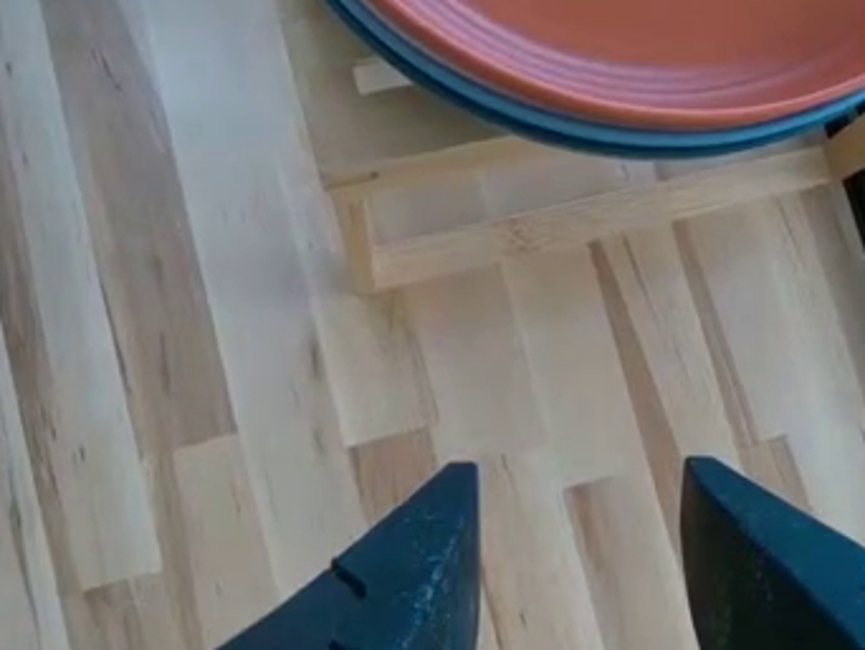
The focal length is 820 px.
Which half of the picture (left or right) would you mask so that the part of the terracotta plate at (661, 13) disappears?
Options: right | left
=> right
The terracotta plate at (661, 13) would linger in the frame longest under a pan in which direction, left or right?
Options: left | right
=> right
